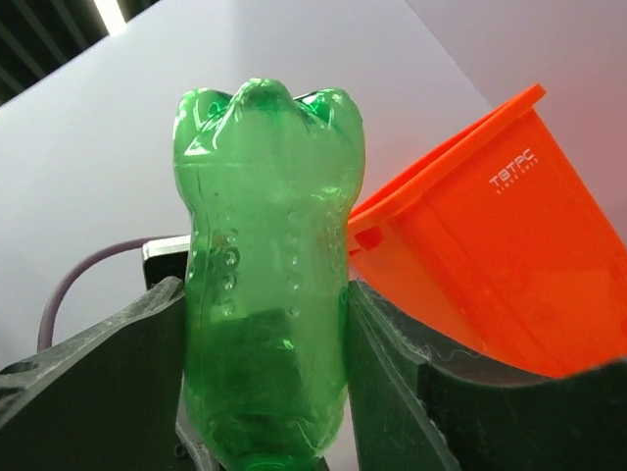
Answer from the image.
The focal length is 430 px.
### The surface at (529, 235) or the surface at (223, 383): which one is farther away from the camera? Answer in a sentence.
It's the surface at (529, 235).

### The bottle located at (268, 255) or the surface at (525, 202): which one is farther away from the camera? Answer in a sentence.
It's the surface at (525, 202).

### The surface at (63, 27) or the surface at (195, 70): which one is farther away from the camera? Answer in a sentence.
It's the surface at (63, 27).

### The surface at (235, 379) or the surface at (234, 81): which one is farther away from the camera? Answer in a sentence.
It's the surface at (234, 81).

### what's the real distance the bottle located at (268, 255) to the surface at (195, 70)
Answer in a sentence.
That's roughly 76.7 cm.

### Tell me the distance between the surface at (235, 379) and the surface at (223, 383). Tell me briefly.
0.4 cm

